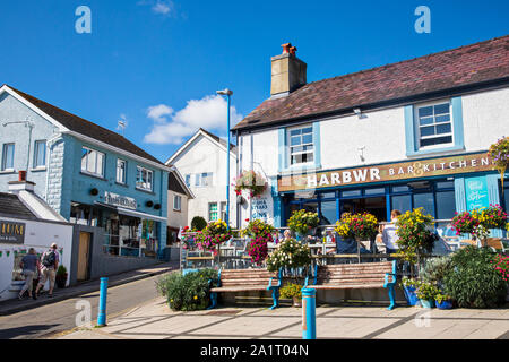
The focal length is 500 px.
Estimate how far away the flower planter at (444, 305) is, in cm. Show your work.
Edges: (435, 304), (452, 304)
Real size ≈ 33.6 cm
Size in pixels = 452 − 435 = 17 px
Distance from the camera = focal length × real size ÷ size in pixels = 500 × 33.6 ÷ 17 = 988.2 cm
